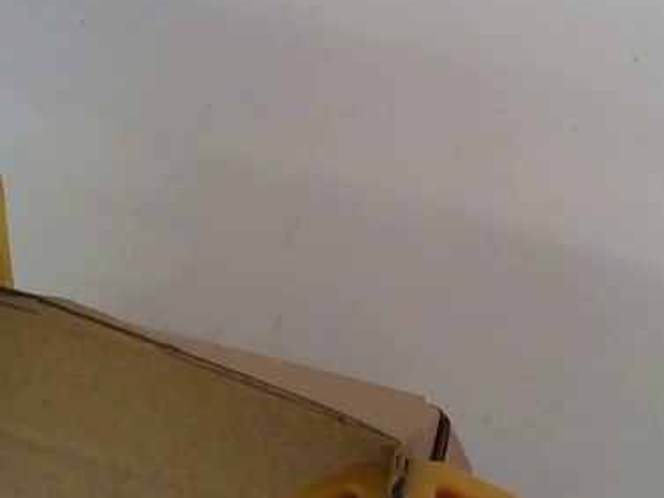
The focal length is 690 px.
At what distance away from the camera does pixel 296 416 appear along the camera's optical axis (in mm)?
97

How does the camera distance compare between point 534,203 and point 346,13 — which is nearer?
point 534,203

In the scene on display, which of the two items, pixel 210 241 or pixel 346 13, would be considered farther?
pixel 346 13

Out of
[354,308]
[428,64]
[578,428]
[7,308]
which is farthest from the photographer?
[428,64]

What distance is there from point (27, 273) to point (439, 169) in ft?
0.503

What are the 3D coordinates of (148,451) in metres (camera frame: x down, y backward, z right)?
(0.030, -0.104, -0.027)

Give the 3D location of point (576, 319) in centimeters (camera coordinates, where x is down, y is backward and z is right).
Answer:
(2.2, -21.0, 7.7)

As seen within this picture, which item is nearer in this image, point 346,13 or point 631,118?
point 631,118

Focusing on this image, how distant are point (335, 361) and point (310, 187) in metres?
0.066

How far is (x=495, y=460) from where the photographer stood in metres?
0.198

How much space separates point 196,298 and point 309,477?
150 mm

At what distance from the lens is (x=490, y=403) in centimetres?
20.5

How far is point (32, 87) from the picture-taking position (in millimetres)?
300

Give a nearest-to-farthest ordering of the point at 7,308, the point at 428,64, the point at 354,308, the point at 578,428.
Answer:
the point at 7,308 → the point at 578,428 → the point at 354,308 → the point at 428,64

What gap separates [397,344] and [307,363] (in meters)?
0.029

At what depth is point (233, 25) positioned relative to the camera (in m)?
0.294

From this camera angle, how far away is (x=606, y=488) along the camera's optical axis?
0.188 m

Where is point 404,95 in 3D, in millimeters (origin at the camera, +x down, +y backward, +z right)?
(-58, -261, 28)

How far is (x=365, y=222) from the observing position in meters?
0.241

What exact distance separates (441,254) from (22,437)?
14.9cm

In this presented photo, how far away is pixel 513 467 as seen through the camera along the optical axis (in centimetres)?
19.6

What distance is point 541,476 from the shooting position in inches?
7.61

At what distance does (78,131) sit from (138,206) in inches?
1.91
